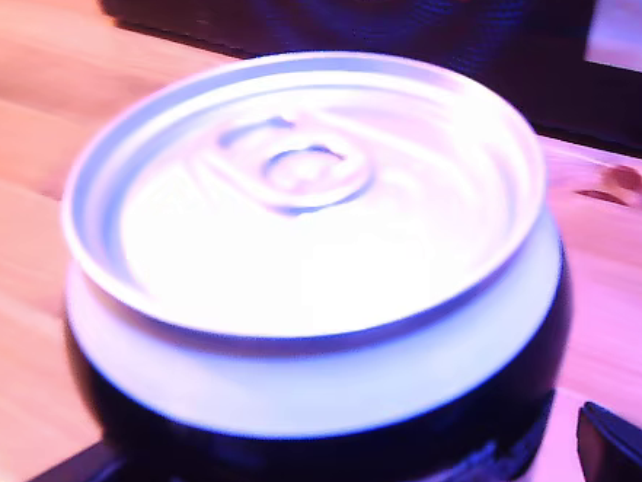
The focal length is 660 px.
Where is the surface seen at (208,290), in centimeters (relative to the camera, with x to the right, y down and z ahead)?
(-1.1, 0.5, 6.3)

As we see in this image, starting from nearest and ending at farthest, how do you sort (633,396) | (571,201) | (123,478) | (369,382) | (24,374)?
(369,382) → (123,478) → (633,396) → (24,374) → (571,201)

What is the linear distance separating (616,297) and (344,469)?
0.17 metres

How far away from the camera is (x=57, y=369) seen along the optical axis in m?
0.21

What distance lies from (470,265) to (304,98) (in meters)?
0.04

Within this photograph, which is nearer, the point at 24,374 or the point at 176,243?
the point at 176,243

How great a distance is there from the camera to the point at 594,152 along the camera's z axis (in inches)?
10.67

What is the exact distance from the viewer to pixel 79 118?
1.065 feet

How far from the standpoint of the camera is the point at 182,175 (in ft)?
0.26

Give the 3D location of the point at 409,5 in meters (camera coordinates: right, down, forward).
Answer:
(0.038, -0.099, 0.284)

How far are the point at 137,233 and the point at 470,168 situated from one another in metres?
0.04

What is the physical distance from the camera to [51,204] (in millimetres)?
273

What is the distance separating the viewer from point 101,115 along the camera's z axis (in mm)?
326

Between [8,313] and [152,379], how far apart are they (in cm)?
18.5

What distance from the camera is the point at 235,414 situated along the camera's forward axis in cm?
6.0

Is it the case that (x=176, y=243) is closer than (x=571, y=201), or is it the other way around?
(x=176, y=243)

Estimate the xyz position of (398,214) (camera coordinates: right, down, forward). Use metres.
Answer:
(0.008, -0.003, 0.067)

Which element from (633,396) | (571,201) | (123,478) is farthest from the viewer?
(571,201)

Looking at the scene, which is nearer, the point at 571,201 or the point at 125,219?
the point at 125,219

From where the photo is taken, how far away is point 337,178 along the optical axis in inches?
2.84

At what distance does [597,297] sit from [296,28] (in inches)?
7.66

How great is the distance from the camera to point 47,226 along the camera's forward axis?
0.26 metres

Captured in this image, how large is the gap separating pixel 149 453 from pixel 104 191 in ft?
0.10
